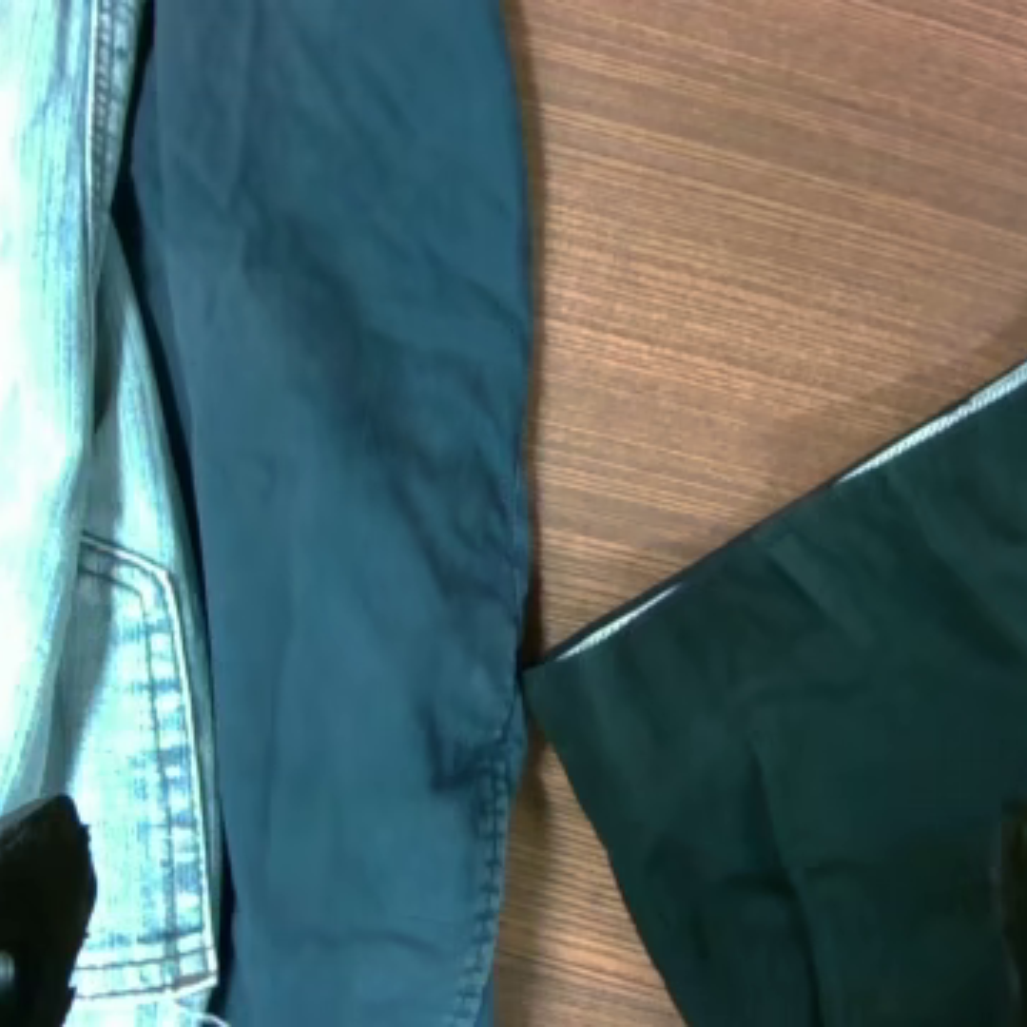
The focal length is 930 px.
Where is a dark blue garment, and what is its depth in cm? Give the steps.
Location: (326, 169)
Endpoints: (195, 513), (526, 513)
Apparent size = 526 - 195 = 331 px
Real size: about 9.7 cm
Depth = focal length * real size / apparent size = 930 * 9.7 / 331 = 27.3 cm
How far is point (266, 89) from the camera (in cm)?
26.3
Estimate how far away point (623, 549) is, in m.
0.31
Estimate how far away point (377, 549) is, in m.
0.24
